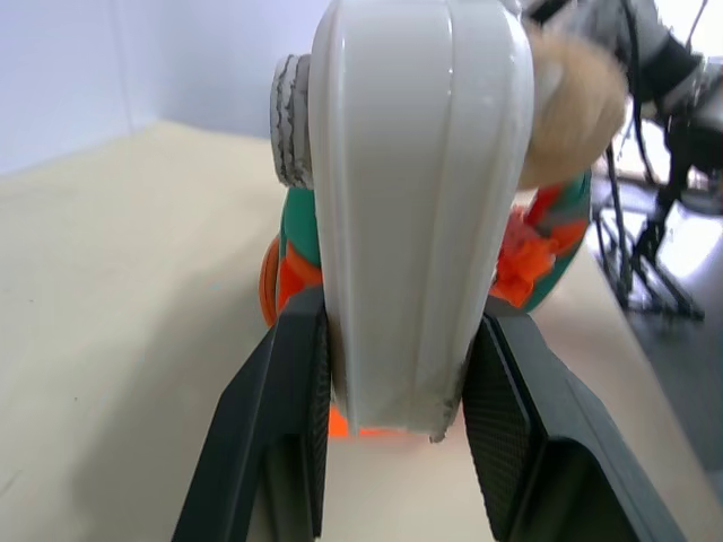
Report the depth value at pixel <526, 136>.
about 61mm
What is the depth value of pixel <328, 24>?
about 62mm
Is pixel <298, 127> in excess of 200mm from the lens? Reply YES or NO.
NO
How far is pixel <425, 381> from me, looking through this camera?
about 79mm
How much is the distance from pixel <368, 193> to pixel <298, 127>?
about 18mm
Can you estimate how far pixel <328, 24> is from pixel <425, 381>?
about 59mm
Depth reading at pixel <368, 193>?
about 62mm
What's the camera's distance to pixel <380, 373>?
about 79mm
